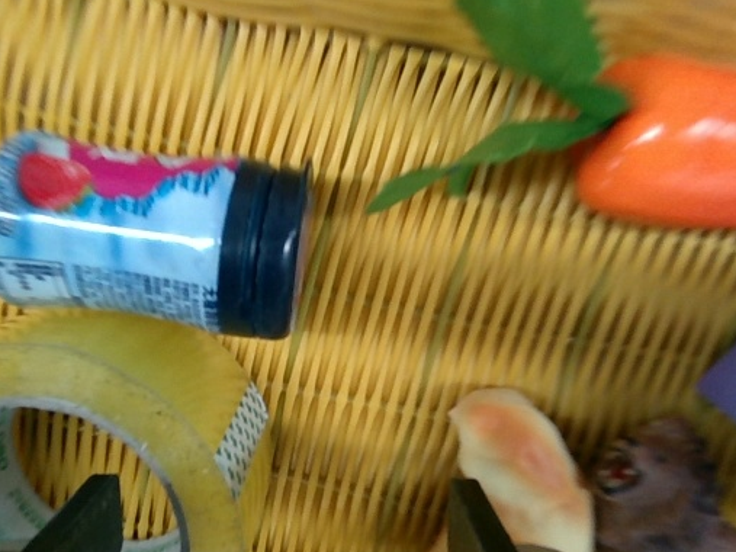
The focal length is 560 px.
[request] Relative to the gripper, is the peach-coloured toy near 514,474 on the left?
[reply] No
